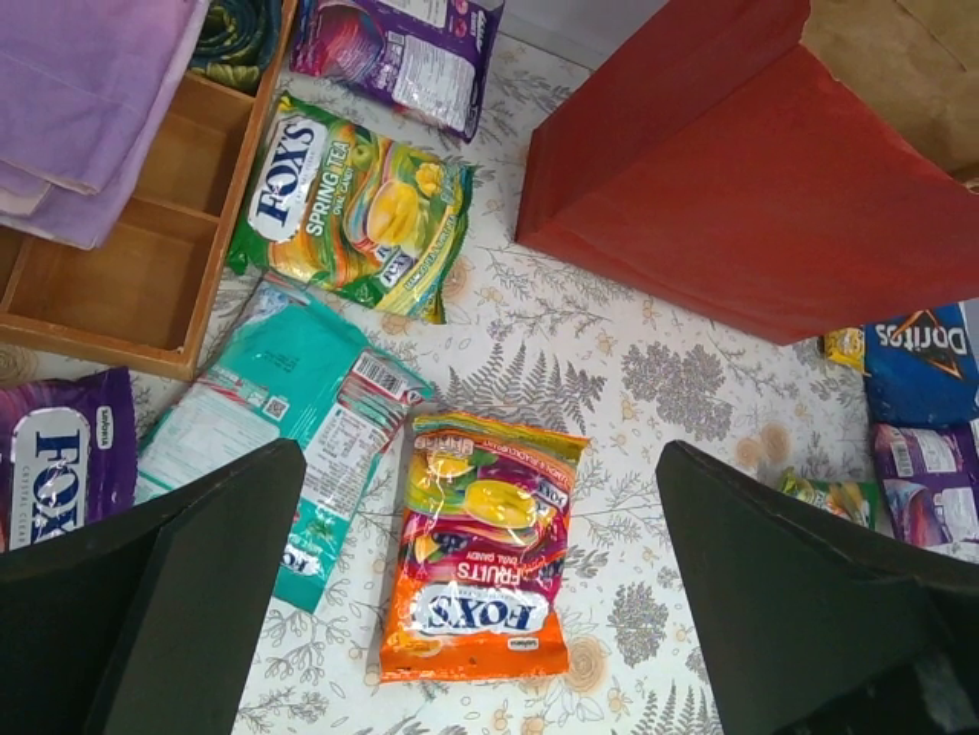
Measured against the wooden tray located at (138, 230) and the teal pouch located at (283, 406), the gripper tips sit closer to the teal pouch.
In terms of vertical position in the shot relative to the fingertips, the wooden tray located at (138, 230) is further up.
